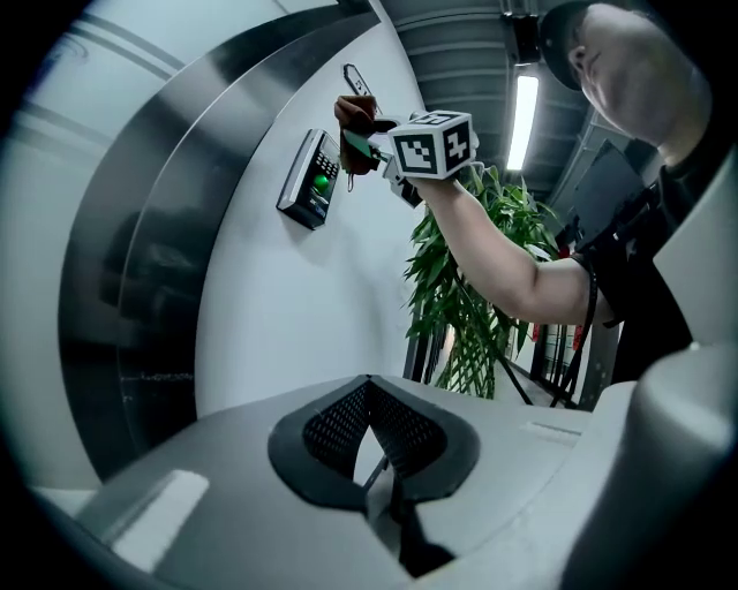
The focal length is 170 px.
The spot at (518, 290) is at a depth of 23 centimeters.
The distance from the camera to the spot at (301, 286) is 31 centimeters.
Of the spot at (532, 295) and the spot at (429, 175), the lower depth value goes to the spot at (429, 175).
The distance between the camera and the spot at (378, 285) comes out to 58 centimeters.
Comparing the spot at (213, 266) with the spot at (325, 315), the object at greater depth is the spot at (325, 315).
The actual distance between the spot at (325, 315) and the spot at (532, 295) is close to 39 centimeters.
